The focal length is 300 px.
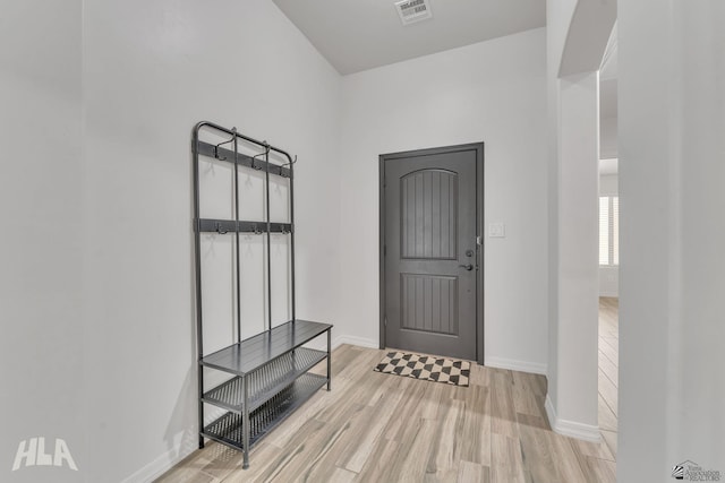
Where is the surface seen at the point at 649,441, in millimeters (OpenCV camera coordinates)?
(606, 423, 640)

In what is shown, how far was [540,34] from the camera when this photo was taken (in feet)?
8.61

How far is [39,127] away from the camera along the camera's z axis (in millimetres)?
1147

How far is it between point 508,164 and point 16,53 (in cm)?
304

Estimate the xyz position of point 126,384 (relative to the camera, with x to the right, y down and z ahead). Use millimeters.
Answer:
(-1087, 657, 1395)

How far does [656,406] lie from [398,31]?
9.95 feet

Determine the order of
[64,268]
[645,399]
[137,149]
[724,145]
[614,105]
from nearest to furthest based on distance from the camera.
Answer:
[724,145] < [645,399] < [64,268] < [137,149] < [614,105]

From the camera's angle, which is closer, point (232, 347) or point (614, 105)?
point (232, 347)

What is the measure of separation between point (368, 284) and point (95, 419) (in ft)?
7.75

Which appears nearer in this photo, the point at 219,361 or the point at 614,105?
the point at 219,361

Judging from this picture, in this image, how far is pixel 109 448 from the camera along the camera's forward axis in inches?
52.0

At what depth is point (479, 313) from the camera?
283 centimetres

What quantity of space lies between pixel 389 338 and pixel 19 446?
2.63 metres

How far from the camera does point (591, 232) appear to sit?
173cm

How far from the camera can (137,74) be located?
1444 mm

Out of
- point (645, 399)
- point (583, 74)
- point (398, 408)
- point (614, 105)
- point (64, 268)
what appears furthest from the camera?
point (614, 105)

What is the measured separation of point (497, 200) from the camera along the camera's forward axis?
2.78 meters

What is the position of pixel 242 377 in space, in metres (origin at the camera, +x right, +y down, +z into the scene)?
(-0.60, 0.69, 1.53)

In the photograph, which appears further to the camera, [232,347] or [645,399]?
[232,347]

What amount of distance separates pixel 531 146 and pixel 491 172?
1.26ft

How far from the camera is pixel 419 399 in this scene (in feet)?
7.25

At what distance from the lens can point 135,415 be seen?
1.42m

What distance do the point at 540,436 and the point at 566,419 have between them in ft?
0.61
